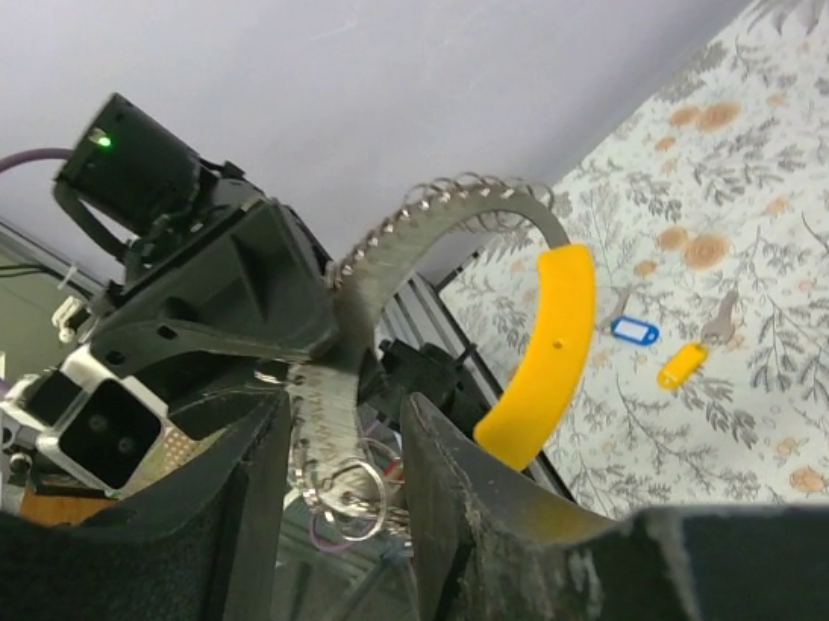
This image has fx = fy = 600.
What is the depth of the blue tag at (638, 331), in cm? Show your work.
Real size ≈ 4.6 cm
Endpoints: (611, 323), (657, 338)
Apparent size = √((657 - 611)² + (338 - 323)²) = 48 px
Distance = focal length · real size / apparent size = 600 · 4.6 / 48 = 57.5 cm
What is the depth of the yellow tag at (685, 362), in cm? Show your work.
Real size ≈ 4.8 cm
Endpoints: (662, 386), (703, 345)
Apparent size = √((703 - 662)² + (386 - 345)²) = 58 px
Distance = focal length · real size / apparent size = 600 · 4.8 / 58 = 49.7 cm
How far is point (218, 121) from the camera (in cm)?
70.4
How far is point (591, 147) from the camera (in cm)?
76.8
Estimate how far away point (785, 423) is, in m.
0.426
